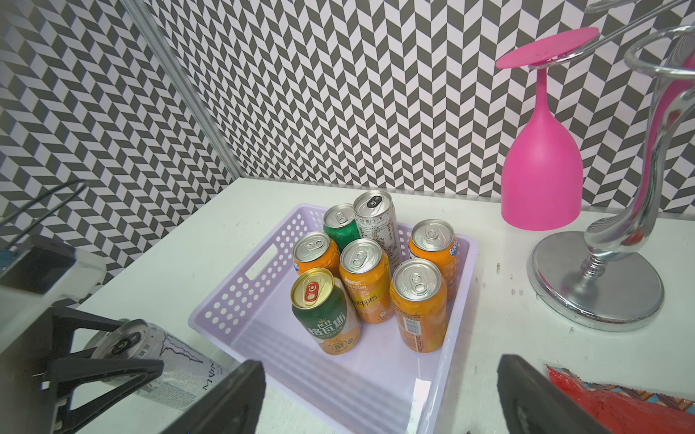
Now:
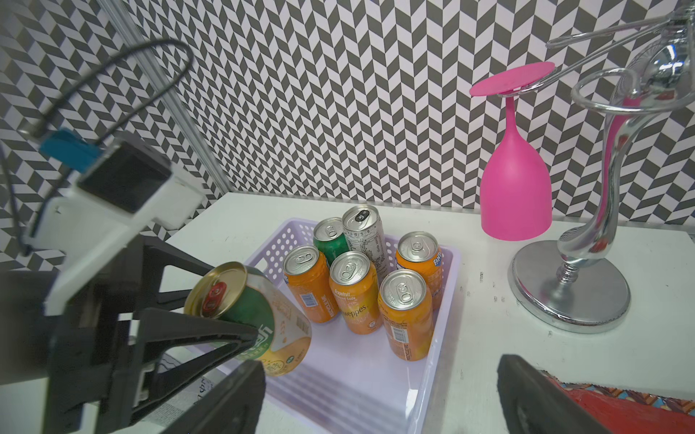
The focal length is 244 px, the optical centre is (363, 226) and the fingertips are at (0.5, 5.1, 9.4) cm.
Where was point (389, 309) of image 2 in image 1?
[402, 299]
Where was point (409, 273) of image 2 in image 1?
[424, 263]
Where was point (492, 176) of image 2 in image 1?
[516, 160]
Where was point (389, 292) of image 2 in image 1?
[402, 281]
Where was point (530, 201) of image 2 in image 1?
[557, 188]
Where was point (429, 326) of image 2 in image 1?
[443, 318]
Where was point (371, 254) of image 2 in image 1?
[383, 242]
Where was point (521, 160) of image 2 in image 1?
[550, 142]
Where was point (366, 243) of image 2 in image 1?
[378, 230]
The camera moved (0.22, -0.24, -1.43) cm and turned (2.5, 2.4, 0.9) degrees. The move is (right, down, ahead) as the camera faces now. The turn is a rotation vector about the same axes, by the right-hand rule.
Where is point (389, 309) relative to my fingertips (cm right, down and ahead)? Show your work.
In image 1: (402, 299)
Lens distortion: small
With the camera's turn undone = (402, 299) rotated by (-2.5, -2.4, -0.9) degrees = (393, 310)
Parallax in x = 393 - 389 = 4 px, too small to triangulate
Depth by eye ~ 27.2 cm
Right of the camera ~ 2.9 cm
Down from the camera ~ 8.6 cm
From the fingertips = (right, down, depth) - fingertips = (2.9, 8.6, 27.2) - (0.5, 5.1, 9.4) = (2.4, 3.5, 17.8) cm
Is that point where the fingertips would close? no
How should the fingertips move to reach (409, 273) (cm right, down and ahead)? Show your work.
In image 1: (424, 263)
Lens distortion: small
With the camera's turn undone = (424, 263) rotated by (-2.5, -2.4, -0.9) degrees = (414, 273)
Parallax in x = 414 - 409 = 5 px, too small to triangulate
Depth by eye ~ 29.5 cm
Right of the camera ~ 5.6 cm
Down from the camera ~ 5.4 cm
From the fingertips = (right, down, depth) - fingertips = (5.6, 5.4, 29.5) - (0.5, 5.1, 9.4) = (5.1, 0.3, 20.1) cm
Is that point where the fingertips would close? no
